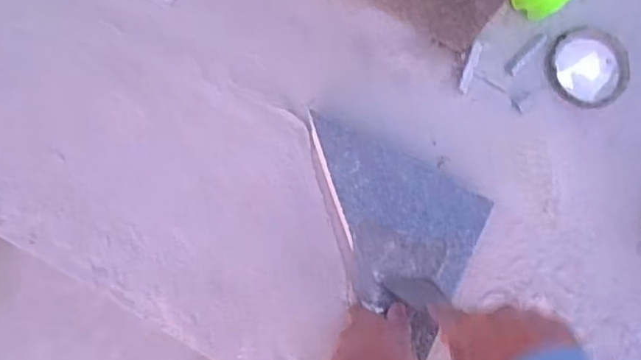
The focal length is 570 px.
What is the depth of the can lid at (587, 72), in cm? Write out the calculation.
Edge pixels: (545, 69), (630, 69)
Physical size ≈ 9.2 cm
Size in pixels = 630 - 545 = 85 px
Distance = focal length × physical size / size in pixels = 570 × 9.2 / 85 = 61.7 cm
